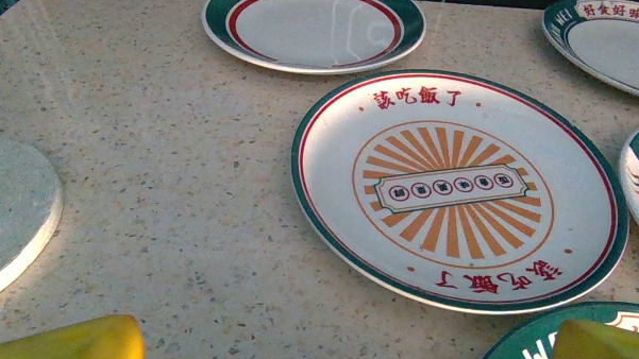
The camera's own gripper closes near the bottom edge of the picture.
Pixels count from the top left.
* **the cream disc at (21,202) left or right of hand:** left
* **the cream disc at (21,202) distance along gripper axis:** 11 centimetres
